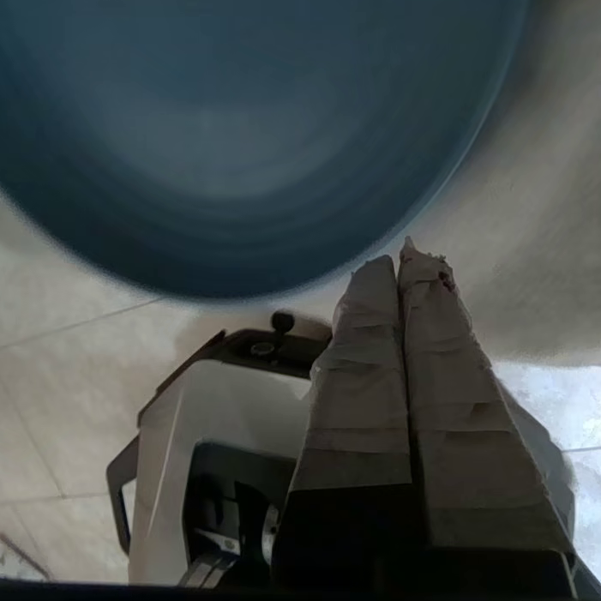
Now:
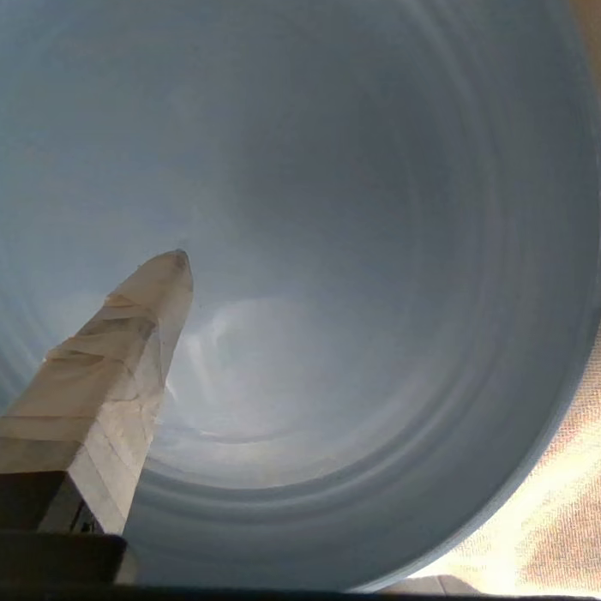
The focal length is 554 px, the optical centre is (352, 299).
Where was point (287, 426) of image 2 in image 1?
[263, 159]
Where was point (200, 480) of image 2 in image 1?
[186, 204]
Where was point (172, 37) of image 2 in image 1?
out of view
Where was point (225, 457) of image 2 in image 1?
[210, 186]
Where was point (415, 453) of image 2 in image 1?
[363, 182]
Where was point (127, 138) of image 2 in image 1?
out of view
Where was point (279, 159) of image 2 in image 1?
out of view
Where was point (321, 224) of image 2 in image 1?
out of view
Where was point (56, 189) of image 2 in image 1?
out of view
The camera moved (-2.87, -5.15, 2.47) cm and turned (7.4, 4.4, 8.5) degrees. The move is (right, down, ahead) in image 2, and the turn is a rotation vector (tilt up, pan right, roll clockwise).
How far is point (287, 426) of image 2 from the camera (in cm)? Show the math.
Same point in image 1: (263, 159)
Lens distortion: small
With the camera's turn undone = (263, 159) rotated by (-7.4, -4.4, -8.5) degrees = (207, 249)
Parallax in y = 249 - 426 = -177 px
Pixels from centre = 249 - 299 = -50 px
Depth = (focal length * move down - pixels from centre * move ahead) / parallax = (554 * (-5.15) - (-50) * 2.47) / (-177) = (-2853.1 - (-123.5)) / (-177) = -2729.6 / (-177) = 15.4 cm
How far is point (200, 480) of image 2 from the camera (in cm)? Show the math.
Same point in image 1: (186, 204)
Lens distortion: small
With the camera's turn undone = (186, 204) rotated by (-7.4, -4.4, -8.5) degrees = (133, 304)
Parallax in y = 304 - 480 = -176 px
Pixels from centre = 304 - 299 = 5 px
Depth = (focal length * move down - pixels from centre * move ahead) / parallax = (554 * (-5.15) - 5 * 2.47) / (-176) = (-2853.1 - 12.35) / (-176) = -2865.45 / (-176) = 16.3 cm
